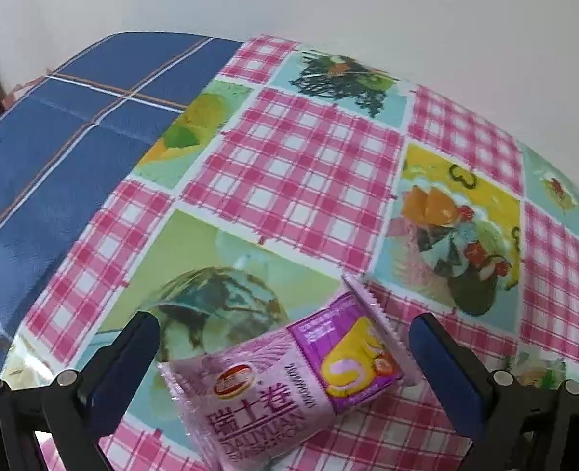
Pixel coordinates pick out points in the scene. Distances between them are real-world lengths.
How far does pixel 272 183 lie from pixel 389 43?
0.632 feet

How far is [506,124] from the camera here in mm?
230

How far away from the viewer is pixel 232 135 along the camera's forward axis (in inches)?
7.96

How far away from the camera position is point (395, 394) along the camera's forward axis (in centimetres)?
13.1

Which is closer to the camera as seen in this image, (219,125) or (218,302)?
(218,302)

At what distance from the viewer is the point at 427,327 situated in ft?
0.303

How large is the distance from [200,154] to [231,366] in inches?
5.67

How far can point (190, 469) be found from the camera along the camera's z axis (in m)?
0.102

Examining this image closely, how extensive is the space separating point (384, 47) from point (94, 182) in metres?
0.282

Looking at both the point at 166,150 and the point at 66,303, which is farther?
the point at 166,150

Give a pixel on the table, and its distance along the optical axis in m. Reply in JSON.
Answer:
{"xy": [308, 159], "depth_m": 0.195}

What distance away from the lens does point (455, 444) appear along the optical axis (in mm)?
115

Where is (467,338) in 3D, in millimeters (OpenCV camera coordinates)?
(107, 62, 147)

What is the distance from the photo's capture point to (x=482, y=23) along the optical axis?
17.4cm

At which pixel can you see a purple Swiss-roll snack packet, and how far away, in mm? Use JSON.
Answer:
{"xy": [284, 386], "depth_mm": 101}

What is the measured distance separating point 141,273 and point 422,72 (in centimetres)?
29.3

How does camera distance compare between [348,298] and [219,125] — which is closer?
[348,298]

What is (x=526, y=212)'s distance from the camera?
0.628 feet

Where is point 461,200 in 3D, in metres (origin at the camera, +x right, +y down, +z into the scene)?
(0.125, -0.025, 0.190)
